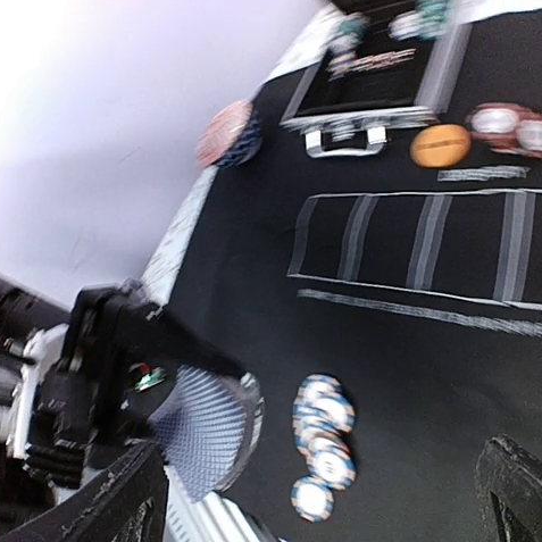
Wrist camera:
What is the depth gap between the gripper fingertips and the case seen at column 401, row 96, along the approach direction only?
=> 0.368 m forward.
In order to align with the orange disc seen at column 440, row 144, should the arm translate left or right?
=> Should be right.
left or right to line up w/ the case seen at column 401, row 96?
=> Easy: right.
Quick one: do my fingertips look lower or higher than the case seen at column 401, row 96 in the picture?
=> In the picture, the fingertips appear lower than the case seen at column 401, row 96.
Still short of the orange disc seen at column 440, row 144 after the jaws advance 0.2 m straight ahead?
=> yes
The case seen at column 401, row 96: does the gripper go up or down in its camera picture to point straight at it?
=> Nudge it up.
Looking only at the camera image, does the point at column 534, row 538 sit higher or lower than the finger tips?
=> In the camera image, the point at column 534, row 538 appears lower than the finger tips.
